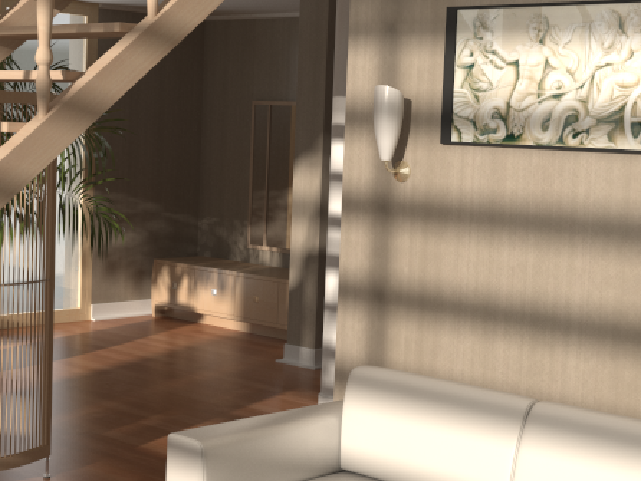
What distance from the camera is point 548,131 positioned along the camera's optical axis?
169 inches

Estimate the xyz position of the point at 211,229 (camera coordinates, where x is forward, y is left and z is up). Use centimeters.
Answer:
(1040, 88, 9)

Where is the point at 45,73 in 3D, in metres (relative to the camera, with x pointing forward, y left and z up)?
(3.92, 0.84, 0.51)

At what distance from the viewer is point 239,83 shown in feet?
33.2

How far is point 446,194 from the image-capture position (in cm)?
460

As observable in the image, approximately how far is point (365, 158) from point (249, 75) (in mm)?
5320

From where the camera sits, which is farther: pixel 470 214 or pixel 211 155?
pixel 211 155

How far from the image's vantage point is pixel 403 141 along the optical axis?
4.73 meters

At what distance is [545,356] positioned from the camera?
434 centimetres

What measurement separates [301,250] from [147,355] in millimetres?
1242

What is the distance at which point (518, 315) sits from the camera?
14.5 ft

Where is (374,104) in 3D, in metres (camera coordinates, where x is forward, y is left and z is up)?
(4.63, -0.20, 0.50)

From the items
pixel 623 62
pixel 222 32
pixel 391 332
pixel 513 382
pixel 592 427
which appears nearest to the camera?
pixel 592 427

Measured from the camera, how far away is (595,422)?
373cm

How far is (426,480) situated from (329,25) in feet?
14.8

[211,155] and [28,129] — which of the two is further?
[211,155]

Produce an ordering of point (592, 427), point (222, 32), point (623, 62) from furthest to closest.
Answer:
point (222, 32) → point (623, 62) → point (592, 427)

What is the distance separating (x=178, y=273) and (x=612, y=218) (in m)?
6.05

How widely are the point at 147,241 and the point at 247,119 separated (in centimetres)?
126

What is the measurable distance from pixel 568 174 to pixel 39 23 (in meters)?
1.78

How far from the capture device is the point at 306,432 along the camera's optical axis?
4.22 m

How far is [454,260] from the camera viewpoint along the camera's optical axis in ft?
15.1
